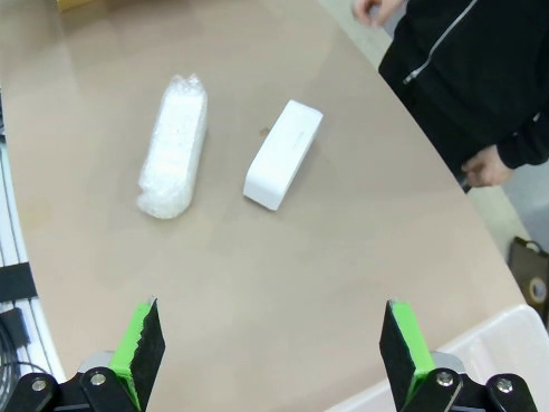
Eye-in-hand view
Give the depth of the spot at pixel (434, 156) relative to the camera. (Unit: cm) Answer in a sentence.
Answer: By my estimate, the spot at pixel (434, 156) is 60 cm from the camera.
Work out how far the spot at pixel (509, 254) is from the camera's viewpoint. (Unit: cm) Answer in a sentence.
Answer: In this image, the depth of the spot at pixel (509, 254) is roughly 161 cm.
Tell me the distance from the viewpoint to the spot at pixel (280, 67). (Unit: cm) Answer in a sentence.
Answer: The camera depth at the spot at pixel (280, 67) is 62 cm.
